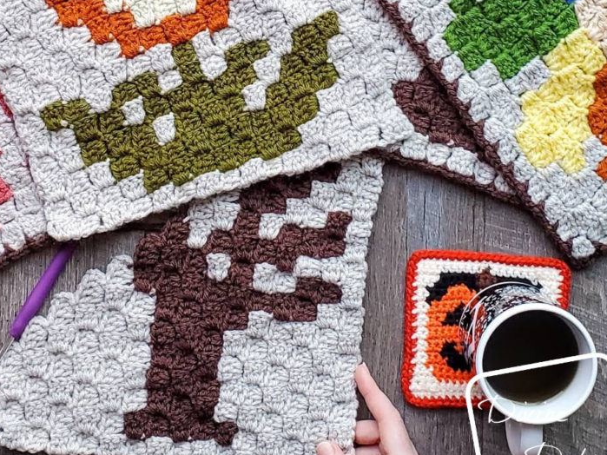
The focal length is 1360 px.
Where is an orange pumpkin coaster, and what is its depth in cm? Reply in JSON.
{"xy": [445, 308], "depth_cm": 93.2}
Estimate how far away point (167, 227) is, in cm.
93.7
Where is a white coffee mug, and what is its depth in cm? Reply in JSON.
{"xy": [550, 405], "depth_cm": 86.9}
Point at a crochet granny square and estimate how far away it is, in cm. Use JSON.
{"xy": [168, 30], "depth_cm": 93.3}
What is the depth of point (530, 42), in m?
0.922
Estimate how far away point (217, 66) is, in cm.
93.4
